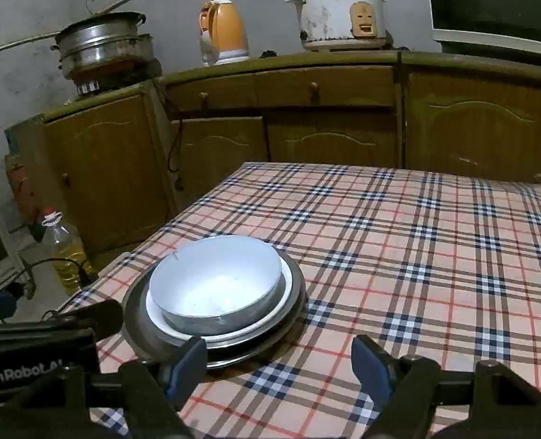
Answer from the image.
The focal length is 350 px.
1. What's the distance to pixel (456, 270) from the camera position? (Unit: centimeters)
39 centimeters
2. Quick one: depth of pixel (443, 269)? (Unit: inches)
16 inches
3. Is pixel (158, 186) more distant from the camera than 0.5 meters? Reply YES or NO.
YES
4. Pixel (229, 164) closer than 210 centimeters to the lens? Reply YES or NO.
YES
